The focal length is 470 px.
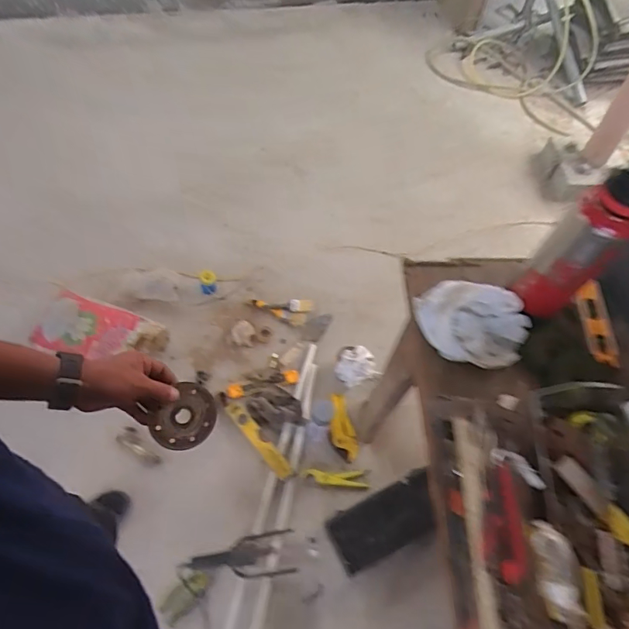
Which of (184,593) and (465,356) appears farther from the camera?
(184,593)

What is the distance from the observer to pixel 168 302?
1905 millimetres

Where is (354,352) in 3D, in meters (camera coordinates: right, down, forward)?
(0.134, 0.126, 1.570)

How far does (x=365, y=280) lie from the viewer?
1986 mm

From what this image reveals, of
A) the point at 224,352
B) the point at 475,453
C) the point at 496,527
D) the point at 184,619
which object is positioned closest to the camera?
the point at 496,527

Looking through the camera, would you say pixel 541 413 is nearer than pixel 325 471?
Yes

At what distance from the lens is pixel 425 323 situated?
77.6 cm

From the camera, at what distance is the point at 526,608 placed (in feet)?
1.708

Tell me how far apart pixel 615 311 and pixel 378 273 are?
123.0 centimetres

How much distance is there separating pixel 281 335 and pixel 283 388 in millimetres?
224

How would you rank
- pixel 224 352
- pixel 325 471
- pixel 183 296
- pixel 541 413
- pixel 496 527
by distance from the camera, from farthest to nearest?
pixel 183 296
pixel 224 352
pixel 325 471
pixel 541 413
pixel 496 527

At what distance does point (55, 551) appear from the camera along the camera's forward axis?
1.181 feet

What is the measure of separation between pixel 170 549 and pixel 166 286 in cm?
99.3

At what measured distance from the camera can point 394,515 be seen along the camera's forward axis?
133.2 centimetres

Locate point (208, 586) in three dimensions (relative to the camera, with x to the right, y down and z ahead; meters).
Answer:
(-0.298, 0.766, 1.319)

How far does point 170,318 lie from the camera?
73.85 inches

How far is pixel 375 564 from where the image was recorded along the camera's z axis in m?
1.300

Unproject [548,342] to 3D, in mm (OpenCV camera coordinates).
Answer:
(394, 48, 786)

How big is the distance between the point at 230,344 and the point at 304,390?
1.096ft

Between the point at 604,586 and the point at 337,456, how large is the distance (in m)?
0.973

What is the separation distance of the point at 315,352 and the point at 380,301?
35.3 centimetres

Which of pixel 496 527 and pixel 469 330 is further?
pixel 469 330

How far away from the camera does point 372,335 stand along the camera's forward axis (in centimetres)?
178.0
